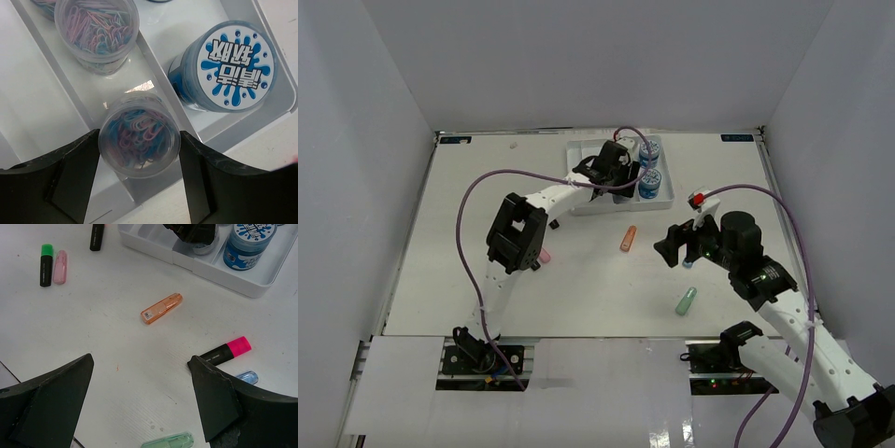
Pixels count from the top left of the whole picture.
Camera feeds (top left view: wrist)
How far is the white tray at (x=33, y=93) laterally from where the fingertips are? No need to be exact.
left by 10 centimetres
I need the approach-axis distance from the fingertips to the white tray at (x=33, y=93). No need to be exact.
4 centimetres
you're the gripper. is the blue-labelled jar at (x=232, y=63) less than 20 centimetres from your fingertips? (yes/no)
yes
